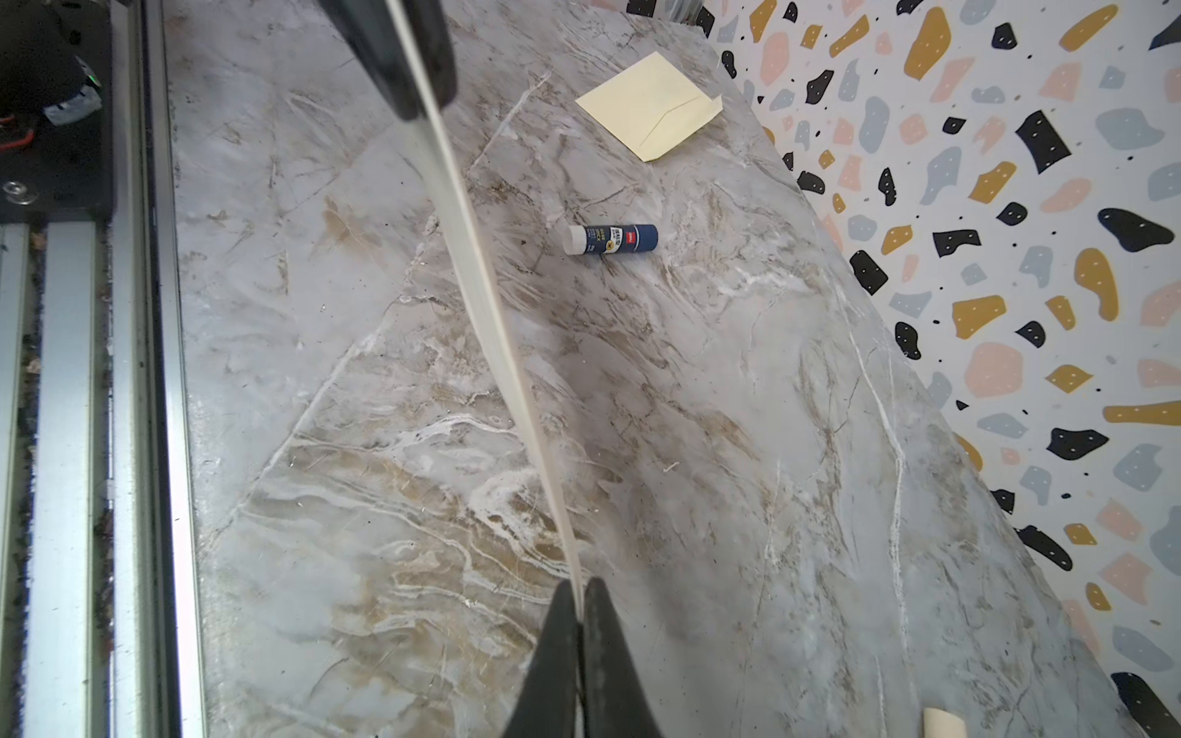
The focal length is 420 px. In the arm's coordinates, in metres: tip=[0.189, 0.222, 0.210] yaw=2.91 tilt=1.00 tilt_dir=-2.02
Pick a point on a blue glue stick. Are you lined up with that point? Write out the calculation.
Blue glue stick: pixel (592, 239)
Going straight down, the gripper lands at: (472, 605)
Error right in the image ≈ 0.073 m
Error up in the image ≈ 0.283 m
Image right, in the arm's axes = (cos(yaw), sin(yaw)) = (cos(2.91), sin(2.91)) = (-0.973, 0.230)
Image up, in the arm's axes = (-sin(yaw), cos(yaw)) = (-0.230, -0.973)
Move = error right × image right + error up × image up = 0.073 × (-0.973, 0.230) + 0.283 × (-0.230, -0.973) = (-0.136, -0.259) m
Target = tip + move = (0.189, 0.222) + (-0.136, -0.259) = (0.053, -0.037) m
Distance to move = √((-0.136)² + (-0.259)²) = 0.293 m
Lined up (within 0.02 m)? 0.293 ≥ 0.02, so no
